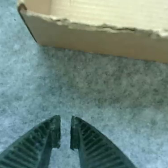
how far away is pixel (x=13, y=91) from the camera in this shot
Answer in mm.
Pixel (x=13, y=91) sits about 139 millimetres away.

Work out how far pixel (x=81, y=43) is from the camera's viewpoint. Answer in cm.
About 12.7 centimetres from the camera.

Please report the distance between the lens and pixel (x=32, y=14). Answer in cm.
Estimated at 9.6 centimetres.

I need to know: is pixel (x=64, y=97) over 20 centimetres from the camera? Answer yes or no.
No.

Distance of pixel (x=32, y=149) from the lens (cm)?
The camera is 9.4 centimetres from pixel (x=32, y=149).

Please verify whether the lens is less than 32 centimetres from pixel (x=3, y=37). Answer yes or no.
Yes.

